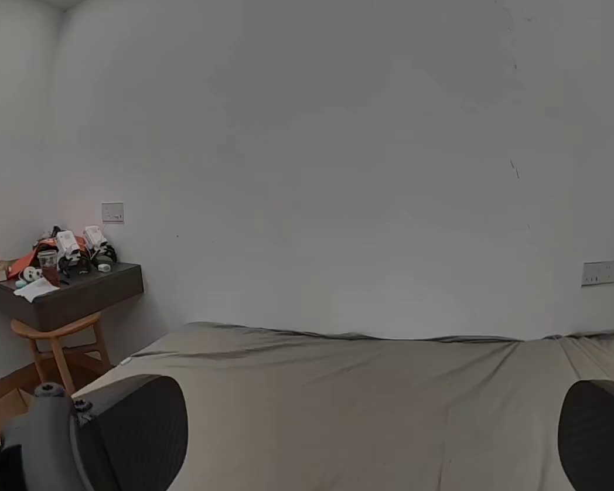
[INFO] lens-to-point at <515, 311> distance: 105.9 cm
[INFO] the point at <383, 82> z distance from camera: 106.5 cm
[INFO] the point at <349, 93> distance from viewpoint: 110.7 cm
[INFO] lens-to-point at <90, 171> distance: 155.1 cm
